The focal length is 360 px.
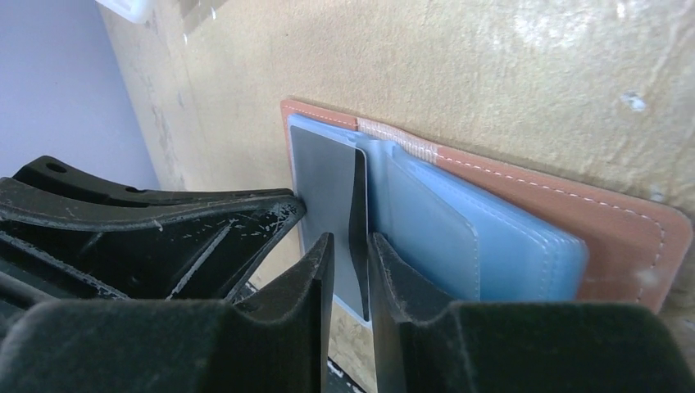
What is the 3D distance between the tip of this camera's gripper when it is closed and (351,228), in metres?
0.006

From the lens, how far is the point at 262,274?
313 mm

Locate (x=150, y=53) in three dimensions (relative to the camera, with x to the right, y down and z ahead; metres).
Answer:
(-0.218, -0.159, 0.377)

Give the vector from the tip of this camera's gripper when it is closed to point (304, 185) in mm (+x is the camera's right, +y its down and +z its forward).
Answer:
(-23, -24, 28)

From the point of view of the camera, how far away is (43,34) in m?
0.546

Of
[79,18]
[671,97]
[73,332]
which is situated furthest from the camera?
[79,18]

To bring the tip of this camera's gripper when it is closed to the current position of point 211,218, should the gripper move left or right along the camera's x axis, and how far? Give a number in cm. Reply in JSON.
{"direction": "left", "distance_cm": 6.4}

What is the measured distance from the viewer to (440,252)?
4.64 inches

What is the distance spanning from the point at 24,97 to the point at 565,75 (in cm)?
74.7

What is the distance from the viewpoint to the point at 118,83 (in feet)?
2.028

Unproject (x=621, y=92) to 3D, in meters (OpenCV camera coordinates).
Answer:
(0.054, -0.022, 0.071)

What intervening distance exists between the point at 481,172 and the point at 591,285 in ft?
0.129

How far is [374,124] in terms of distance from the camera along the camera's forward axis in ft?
0.433

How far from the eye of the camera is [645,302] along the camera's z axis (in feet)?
0.262

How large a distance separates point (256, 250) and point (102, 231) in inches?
2.52

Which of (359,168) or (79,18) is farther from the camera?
(79,18)

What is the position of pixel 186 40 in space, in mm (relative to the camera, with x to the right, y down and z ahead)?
(-128, -124, 269)

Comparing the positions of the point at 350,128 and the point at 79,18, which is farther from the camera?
the point at 79,18

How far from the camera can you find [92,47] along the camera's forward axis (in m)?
0.584

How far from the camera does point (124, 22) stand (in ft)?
1.399

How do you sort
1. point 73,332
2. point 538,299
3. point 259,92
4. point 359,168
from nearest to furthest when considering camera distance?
point 73,332 < point 538,299 < point 359,168 < point 259,92

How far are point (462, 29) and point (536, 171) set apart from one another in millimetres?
42

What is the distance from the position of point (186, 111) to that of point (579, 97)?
34.0 centimetres

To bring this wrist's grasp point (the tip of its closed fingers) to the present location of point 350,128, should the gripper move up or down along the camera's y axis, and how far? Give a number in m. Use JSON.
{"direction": "up", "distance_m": 0.045}

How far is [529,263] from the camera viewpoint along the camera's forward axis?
0.298ft

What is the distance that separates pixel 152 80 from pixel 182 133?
0.091m

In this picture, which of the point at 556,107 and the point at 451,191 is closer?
the point at 556,107
